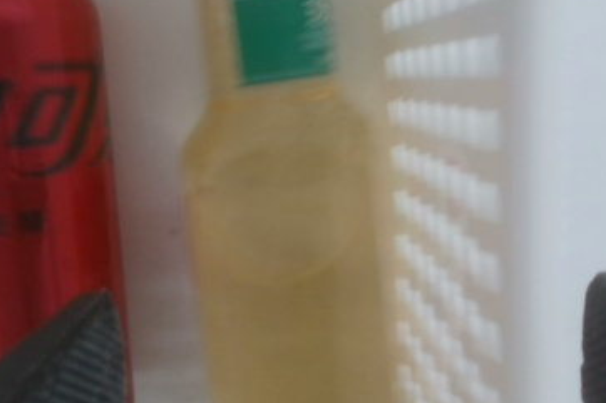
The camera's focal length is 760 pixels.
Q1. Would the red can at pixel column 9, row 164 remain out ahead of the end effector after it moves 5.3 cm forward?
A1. Yep

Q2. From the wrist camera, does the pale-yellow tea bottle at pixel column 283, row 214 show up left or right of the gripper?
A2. Should be left.

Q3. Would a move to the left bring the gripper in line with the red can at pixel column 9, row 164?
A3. Yep

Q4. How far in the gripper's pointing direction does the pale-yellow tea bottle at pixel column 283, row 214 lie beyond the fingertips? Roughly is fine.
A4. Around 0.09 m to go.

